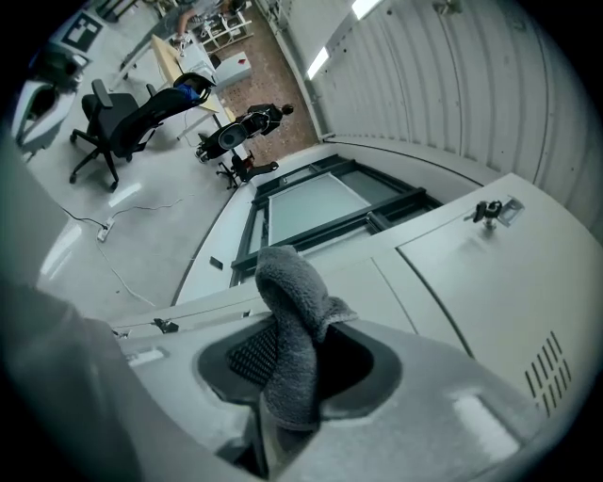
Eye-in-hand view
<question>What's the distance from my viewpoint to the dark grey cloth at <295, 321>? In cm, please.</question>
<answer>8.3 centimetres</answer>
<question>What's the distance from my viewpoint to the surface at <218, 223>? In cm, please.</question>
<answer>176.4 centimetres</answer>
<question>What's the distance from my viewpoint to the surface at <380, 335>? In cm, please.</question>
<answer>6.0 centimetres</answer>
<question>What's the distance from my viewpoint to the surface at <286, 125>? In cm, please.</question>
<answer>341.8 centimetres</answer>
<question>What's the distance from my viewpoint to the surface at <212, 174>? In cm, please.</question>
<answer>226.6 centimetres</answer>
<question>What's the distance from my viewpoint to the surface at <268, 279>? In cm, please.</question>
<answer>8.9 centimetres</answer>
